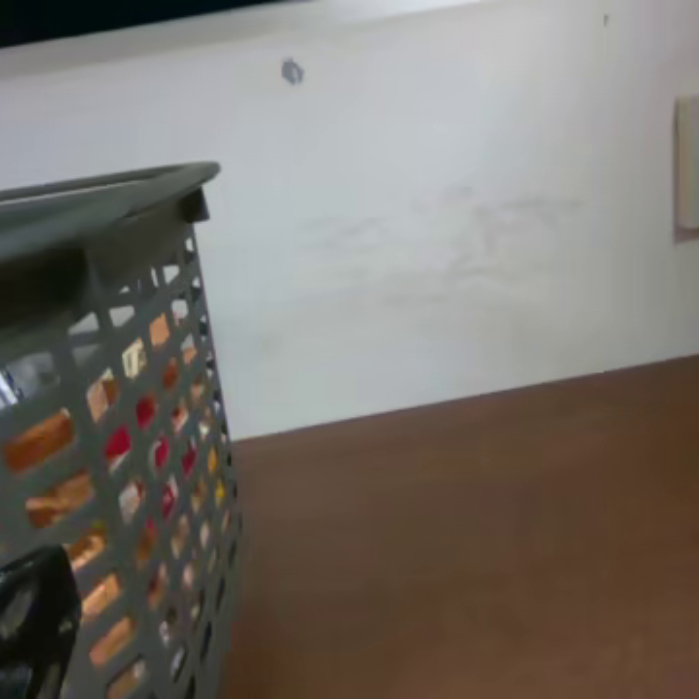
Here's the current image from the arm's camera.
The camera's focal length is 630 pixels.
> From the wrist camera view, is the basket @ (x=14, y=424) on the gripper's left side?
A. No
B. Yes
B
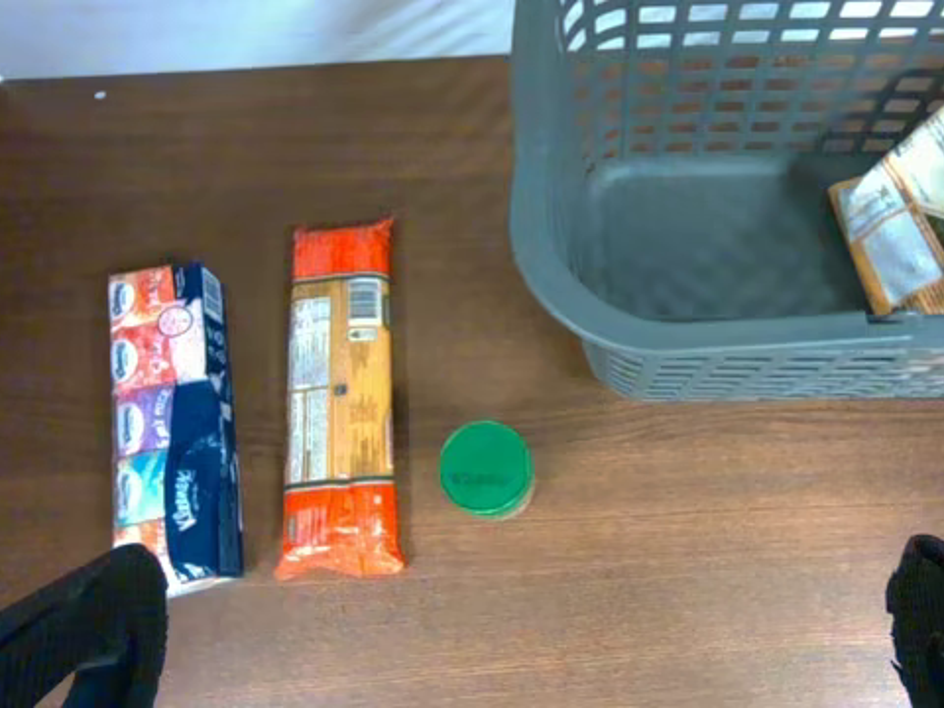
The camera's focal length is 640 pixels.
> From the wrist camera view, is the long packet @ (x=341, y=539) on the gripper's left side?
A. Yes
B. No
A
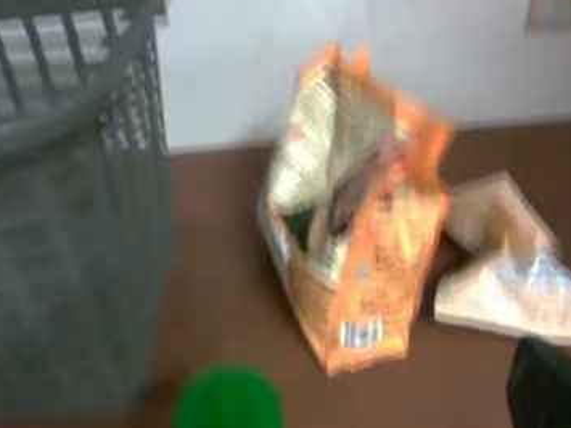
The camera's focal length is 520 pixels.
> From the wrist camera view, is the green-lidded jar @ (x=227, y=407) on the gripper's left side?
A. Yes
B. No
A
